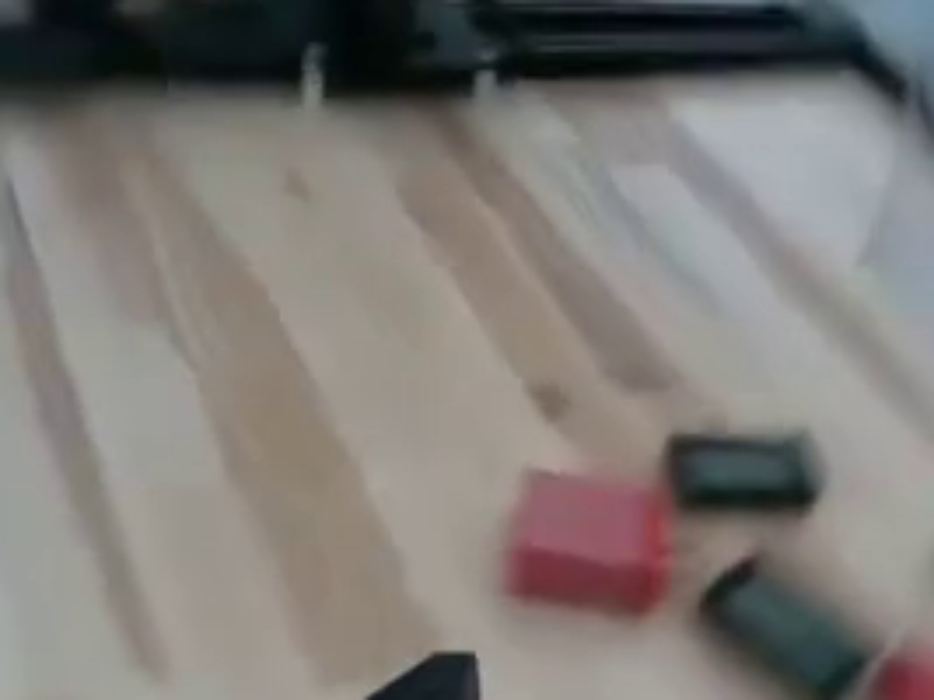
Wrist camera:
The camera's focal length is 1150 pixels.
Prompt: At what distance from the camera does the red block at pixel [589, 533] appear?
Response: Approximately 417 mm.

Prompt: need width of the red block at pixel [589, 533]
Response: Approximately 57 mm.

